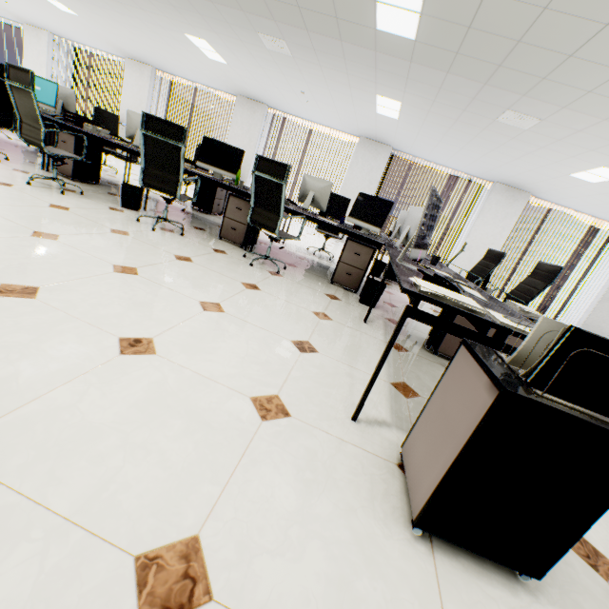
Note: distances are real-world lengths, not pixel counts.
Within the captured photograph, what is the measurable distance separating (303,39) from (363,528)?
585 cm

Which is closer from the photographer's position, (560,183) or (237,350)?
(237,350)

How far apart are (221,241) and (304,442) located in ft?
11.5

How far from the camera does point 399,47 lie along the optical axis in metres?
3.83

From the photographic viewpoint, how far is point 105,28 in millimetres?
7488

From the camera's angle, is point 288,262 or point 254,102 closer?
point 288,262

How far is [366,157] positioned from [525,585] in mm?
9599

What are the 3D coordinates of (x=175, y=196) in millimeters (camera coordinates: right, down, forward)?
(-1487, -1246, 3512)

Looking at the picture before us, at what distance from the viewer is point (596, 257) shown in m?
9.17

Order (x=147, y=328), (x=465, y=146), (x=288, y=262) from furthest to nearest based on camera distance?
(x=465, y=146)
(x=288, y=262)
(x=147, y=328)

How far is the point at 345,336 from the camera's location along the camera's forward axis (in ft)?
8.57

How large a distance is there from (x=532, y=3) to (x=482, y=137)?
3526mm

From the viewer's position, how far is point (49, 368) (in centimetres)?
124

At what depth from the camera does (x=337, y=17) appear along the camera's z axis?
12.1 ft

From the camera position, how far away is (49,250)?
2207mm

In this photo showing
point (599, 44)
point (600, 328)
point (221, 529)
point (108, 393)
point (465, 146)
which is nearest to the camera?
point (221, 529)

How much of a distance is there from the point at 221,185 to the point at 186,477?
383cm

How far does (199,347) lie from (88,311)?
25.1 inches

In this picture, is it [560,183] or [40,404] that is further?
[560,183]

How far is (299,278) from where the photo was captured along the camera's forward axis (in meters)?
3.86

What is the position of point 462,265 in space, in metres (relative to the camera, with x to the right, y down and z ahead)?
(4.76, -1.19, 9.16)

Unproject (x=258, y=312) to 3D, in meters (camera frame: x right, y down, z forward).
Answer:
(-0.37, 0.07, 2.45)

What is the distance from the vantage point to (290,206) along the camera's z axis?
4.25 meters
